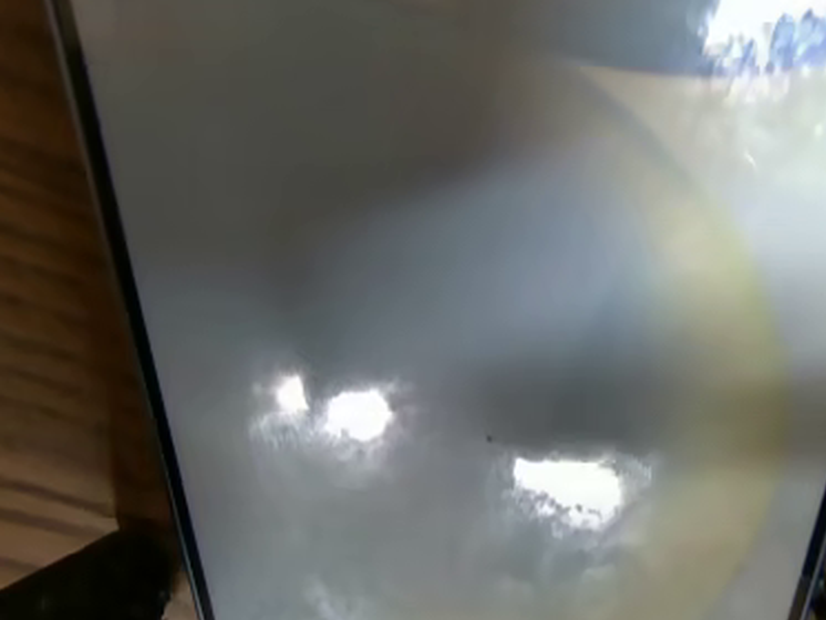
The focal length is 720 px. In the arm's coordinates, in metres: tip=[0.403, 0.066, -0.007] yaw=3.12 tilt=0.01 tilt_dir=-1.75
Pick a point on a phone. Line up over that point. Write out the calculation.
Phone: at (517, 158)
Spot straight below the gripper: (504, 569)
Error right in the image ≈ 0.002 m
Error up in the image ≈ 0.057 m
Image right, in the arm's axes = (cos(yaw), sin(yaw)) = (cos(3.12), sin(3.12)) = (-1.000, 0.022)
Image up, in the arm's axes = (-sin(yaw), cos(yaw)) = (-0.022, -1.000)
Move = error right · image right + error up · image up = 0.002 · (-1.000, 0.022) + 0.057 · (-0.022, -1.000) = (-0.003, -0.057) m
Goal = tip + move = (0.403, 0.066) + (-0.003, -0.057) = (0.400, 0.009) m
Length of the move = √((-0.003)² + (-0.057)²) = 0.057 m
Already lined up (within 0.02 m)? 0.057 ≥ 0.02, so no
